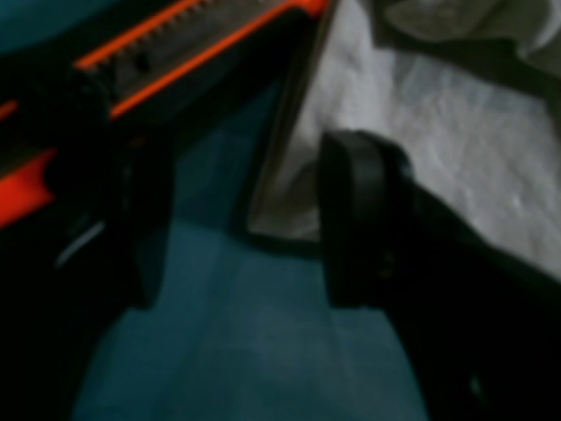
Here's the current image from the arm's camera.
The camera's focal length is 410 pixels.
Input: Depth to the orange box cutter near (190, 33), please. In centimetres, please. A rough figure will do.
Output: 11 centimetres
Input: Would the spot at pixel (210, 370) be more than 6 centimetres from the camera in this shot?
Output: yes
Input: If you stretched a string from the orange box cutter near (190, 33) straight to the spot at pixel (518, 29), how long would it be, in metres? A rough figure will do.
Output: 0.10 metres
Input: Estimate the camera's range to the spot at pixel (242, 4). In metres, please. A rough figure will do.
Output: 0.12 metres
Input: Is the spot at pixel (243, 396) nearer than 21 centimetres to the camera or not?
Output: yes
